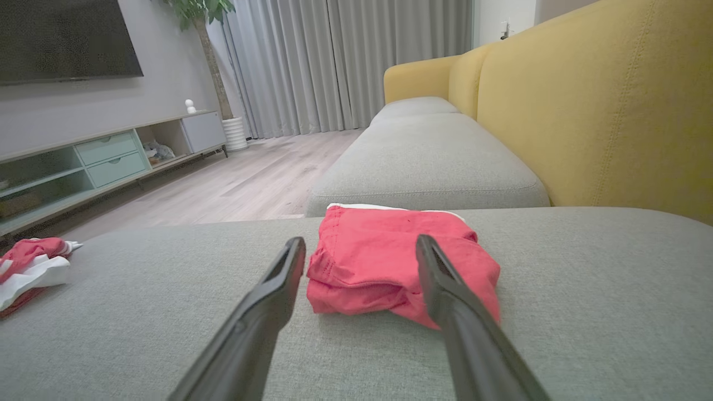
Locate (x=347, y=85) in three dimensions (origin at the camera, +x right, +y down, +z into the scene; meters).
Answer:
(-0.121, -1.703, 3.383)

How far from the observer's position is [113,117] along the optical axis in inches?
83.67

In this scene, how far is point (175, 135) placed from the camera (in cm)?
243.6

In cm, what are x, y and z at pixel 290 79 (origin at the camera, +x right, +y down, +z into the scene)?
(-84.6, -182.9, 346.9)

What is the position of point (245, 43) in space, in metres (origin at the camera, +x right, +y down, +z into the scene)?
(-1.384, -2.245, 3.366)

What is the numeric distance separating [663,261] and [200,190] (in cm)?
226.4

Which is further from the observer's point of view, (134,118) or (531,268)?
(134,118)

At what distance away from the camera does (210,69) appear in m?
2.938

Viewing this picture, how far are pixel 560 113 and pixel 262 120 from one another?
12.491ft

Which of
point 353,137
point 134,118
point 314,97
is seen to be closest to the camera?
point 134,118

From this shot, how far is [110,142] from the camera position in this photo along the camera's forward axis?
5.928ft

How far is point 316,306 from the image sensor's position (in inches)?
8.93

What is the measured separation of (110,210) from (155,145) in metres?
0.769

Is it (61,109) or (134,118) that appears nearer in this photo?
(61,109)

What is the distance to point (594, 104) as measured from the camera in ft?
1.515

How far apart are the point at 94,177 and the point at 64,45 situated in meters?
0.937

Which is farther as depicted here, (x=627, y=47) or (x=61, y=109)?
(x=61, y=109)

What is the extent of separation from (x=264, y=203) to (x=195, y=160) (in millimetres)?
2026

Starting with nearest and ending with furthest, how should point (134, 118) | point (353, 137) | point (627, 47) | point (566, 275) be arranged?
point (566, 275) < point (627, 47) < point (134, 118) < point (353, 137)

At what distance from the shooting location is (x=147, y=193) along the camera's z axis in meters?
2.109

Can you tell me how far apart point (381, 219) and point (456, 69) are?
2.182 m

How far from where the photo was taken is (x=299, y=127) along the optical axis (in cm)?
370.7

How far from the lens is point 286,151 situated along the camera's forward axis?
2857 millimetres
